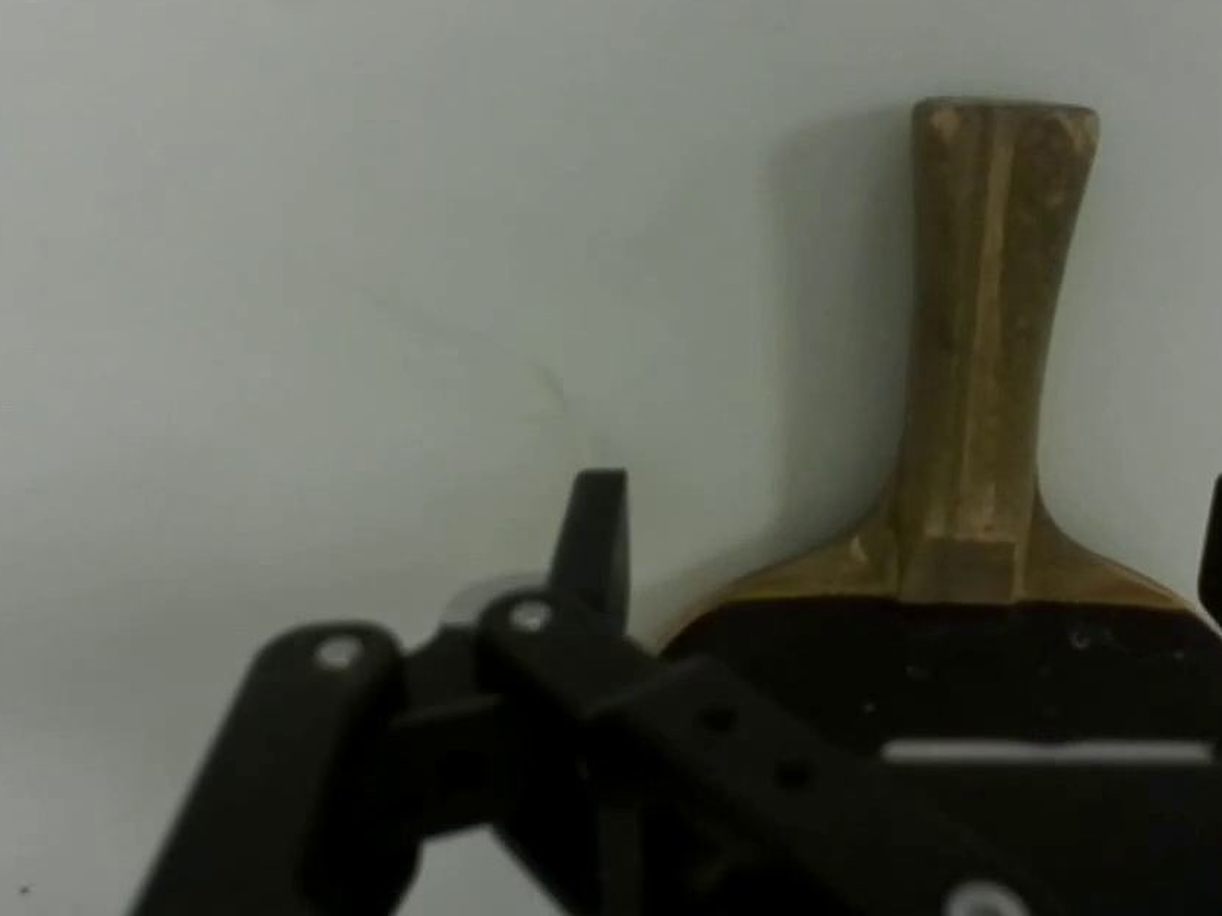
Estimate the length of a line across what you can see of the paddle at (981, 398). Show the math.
Real size ≈ 12.1 cm
Edges: (965, 738), (996, 101)
Size in the image = √((996 − 965)² + (738 − 101)²) = 638 px
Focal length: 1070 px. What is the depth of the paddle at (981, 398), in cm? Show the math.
Distance = focal length × real size / size in the image = 1070 × 12.1 / 638 = 20.3 cm
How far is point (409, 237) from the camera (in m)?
0.217
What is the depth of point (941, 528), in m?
0.215
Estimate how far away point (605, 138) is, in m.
0.210
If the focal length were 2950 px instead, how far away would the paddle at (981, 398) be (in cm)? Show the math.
Distance = focal length × real size / size in the image = 2950 × 12.1 / 638 = 55.9 cm
